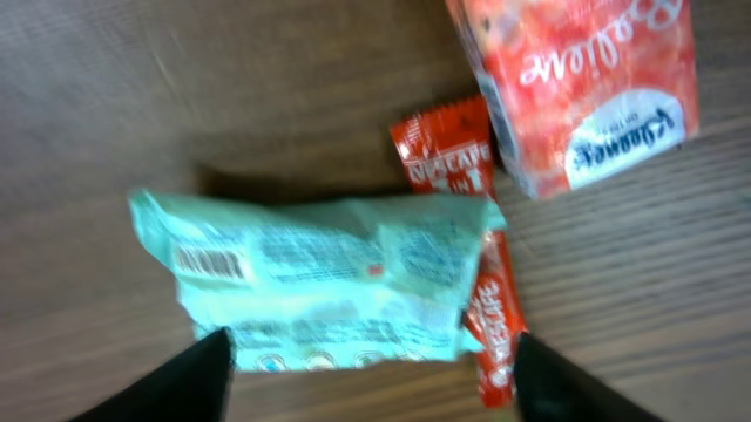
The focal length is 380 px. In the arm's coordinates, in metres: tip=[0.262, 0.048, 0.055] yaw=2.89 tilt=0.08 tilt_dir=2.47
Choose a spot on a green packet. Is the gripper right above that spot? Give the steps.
Green packet: at (332, 280)
Going straight down, the gripper lands at: (363, 260)
Gap right in the picture ≈ -0.010 m
Gap up in the picture ≈ -0.008 m
Picture right, in the arm's axes = (cos(yaw), sin(yaw)) = (cos(2.89), sin(2.89)) = (-0.969, 0.249)
Picture up, in the arm's axes = (-sin(yaw), cos(yaw)) = (-0.249, -0.969)
Move = gap right × picture right + gap up × picture up = -0.010 × (-0.969, 0.249) + (-0.008) × (-0.249, -0.969) = (0.012, 0.005) m
Goal = tip + move = (0.262, 0.048) + (0.012, 0.005) = (0.274, 0.053) m
Distance to move = √(0.012² + 0.005²) = 0.013 m
Lined up (within 0.02 m)? 0.013 < 0.02, so yes
